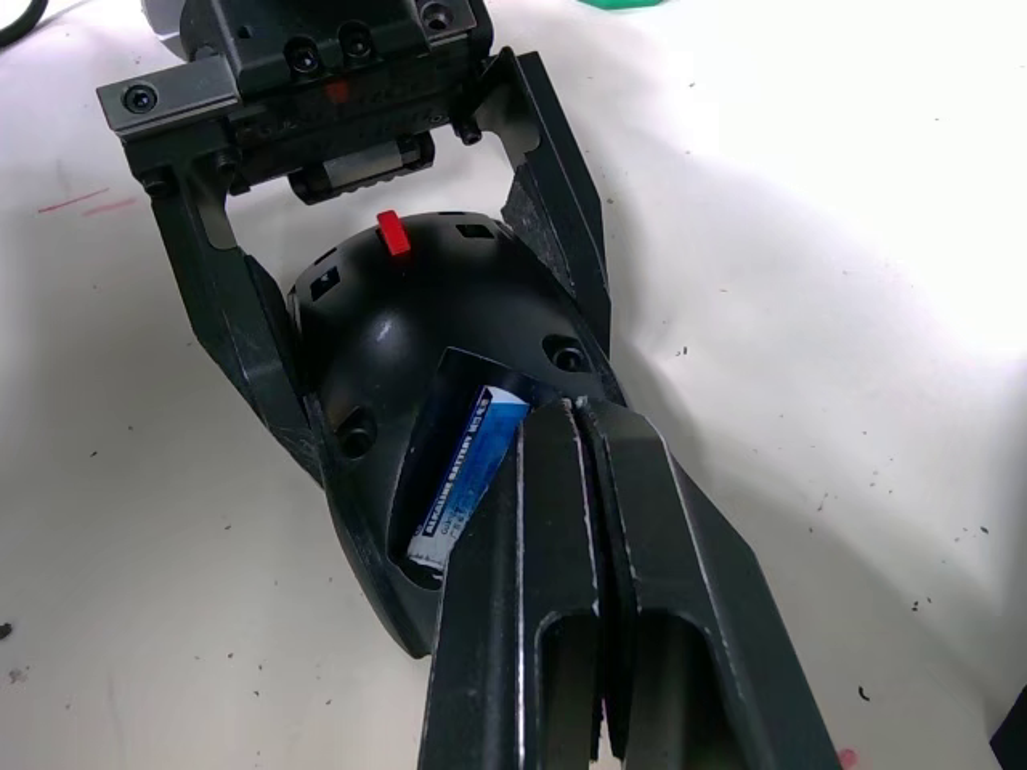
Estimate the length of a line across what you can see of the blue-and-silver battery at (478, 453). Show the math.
Physical size: about 3.3 cm
Edge pixels: (422, 565), (509, 392)
Apparent size = sqrt((509 - 422)^2 + (565 - 392)^2) = 194 px
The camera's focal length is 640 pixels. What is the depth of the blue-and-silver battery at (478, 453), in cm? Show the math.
Depth = focal length * physical size / apparent size = 640 * 3.3 / 194 = 10.9 cm
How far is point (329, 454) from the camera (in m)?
0.116
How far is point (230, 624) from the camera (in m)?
0.116
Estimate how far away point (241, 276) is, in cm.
12.4
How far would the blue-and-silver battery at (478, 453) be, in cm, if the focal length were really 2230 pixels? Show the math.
Depth = focal length * physical size / apparent size = 2230 * 3.3 / 194 = 37.9 cm
